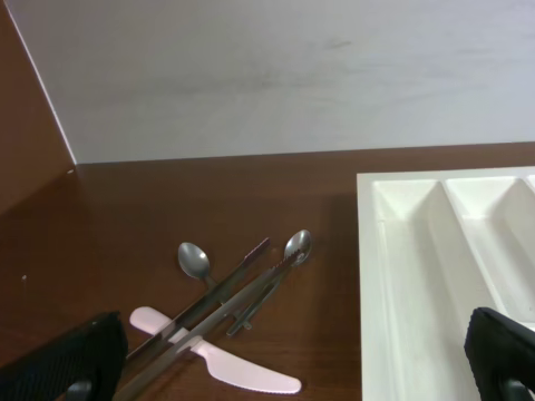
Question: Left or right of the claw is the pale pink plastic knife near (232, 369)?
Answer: Left

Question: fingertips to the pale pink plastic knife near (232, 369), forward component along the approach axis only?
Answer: 11.9 cm

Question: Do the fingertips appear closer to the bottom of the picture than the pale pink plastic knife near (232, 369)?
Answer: No

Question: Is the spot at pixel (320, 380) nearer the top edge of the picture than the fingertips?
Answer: No

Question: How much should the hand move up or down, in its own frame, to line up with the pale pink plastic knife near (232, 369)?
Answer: Down 16.3 cm

